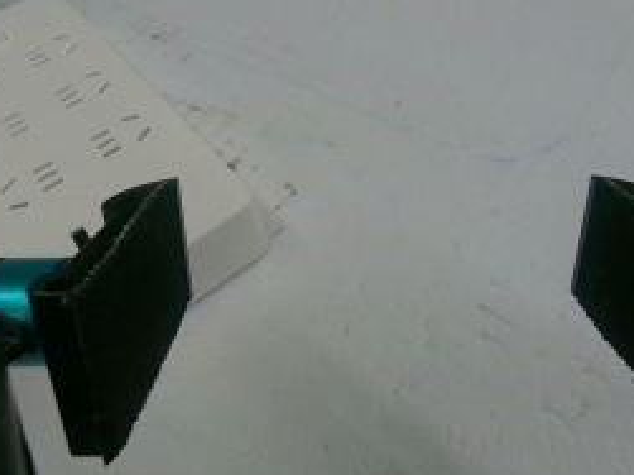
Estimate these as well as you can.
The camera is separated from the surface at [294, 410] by 17.7 centimeters.
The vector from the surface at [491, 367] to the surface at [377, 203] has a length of 8.0 centimeters.
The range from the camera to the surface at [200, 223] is 19.0 centimeters.
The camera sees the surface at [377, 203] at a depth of 22.2 centimeters.
